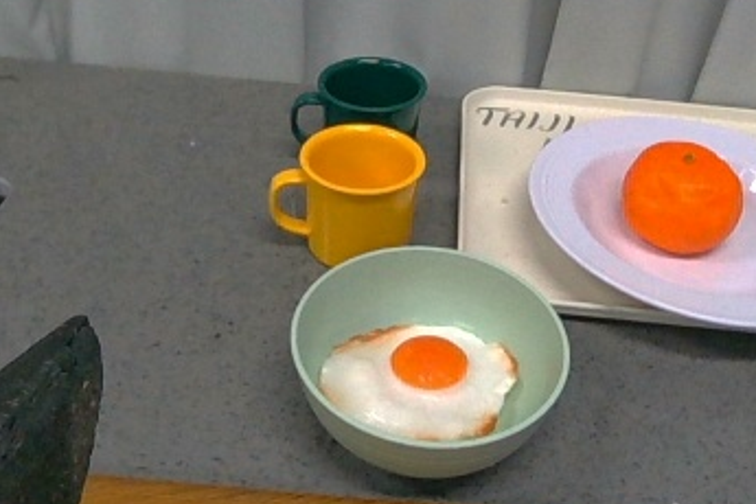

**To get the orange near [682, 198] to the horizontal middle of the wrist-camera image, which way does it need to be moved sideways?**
Left.

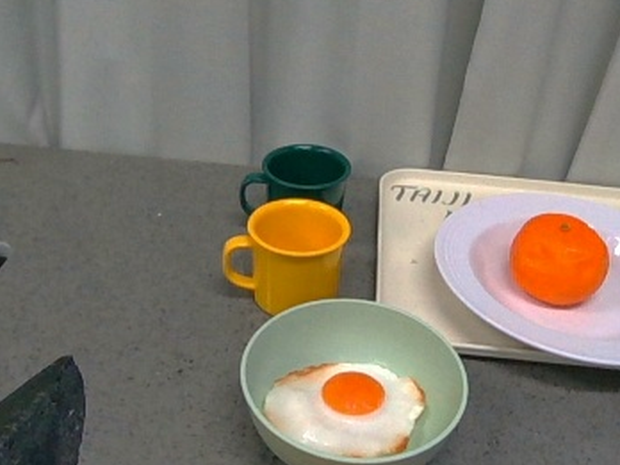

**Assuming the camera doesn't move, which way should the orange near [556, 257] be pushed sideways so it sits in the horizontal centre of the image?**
Left.

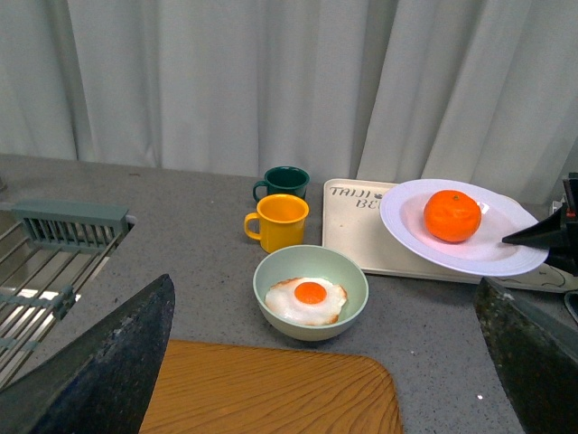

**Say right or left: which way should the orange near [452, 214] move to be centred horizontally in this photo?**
Left.

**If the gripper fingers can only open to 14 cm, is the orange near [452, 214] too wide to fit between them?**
Nope.

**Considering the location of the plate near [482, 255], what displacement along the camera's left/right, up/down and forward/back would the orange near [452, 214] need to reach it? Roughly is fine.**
4 cm to the right, 5 cm down, 1 cm back.

